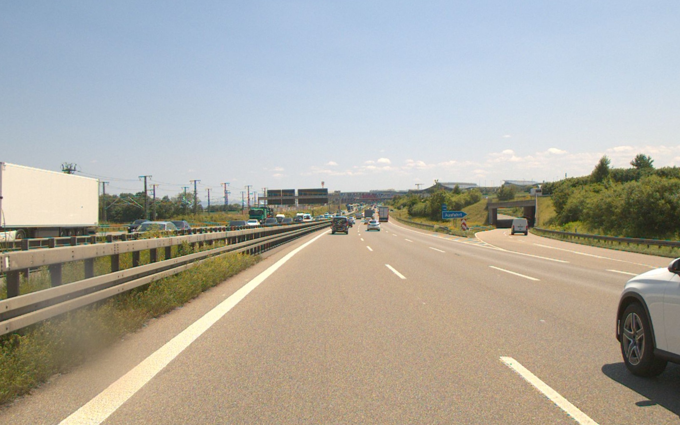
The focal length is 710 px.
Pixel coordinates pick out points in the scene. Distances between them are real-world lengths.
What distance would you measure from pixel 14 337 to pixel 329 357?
3.27m

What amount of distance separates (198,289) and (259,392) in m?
8.10

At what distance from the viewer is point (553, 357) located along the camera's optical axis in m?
8.18

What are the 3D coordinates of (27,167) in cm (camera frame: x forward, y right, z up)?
(3649, -1588, 219)

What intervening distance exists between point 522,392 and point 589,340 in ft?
11.1

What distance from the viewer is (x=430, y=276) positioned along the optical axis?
20590 mm

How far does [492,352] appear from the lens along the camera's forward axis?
28.2 feet

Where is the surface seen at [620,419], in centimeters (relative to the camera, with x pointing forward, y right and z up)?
(573, 226, -159)

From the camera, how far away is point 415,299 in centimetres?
1421

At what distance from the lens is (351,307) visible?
12.7 metres

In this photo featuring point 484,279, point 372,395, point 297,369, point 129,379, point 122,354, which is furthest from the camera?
point 484,279

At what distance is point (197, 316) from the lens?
1138 cm

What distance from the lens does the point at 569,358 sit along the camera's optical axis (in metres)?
8.19

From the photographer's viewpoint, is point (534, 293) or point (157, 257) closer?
point (157, 257)

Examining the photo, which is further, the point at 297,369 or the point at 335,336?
the point at 335,336

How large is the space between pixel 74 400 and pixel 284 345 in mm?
3134

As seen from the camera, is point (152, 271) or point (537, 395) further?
point (152, 271)

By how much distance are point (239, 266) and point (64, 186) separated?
24.4 meters

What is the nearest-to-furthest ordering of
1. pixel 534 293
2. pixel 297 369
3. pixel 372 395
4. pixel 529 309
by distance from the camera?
pixel 372 395 < pixel 297 369 < pixel 529 309 < pixel 534 293

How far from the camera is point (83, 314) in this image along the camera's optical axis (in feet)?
28.4

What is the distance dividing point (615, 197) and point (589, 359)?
205ft

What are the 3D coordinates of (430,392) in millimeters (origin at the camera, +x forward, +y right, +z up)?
(6547, 832, -1571)

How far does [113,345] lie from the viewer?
862 centimetres
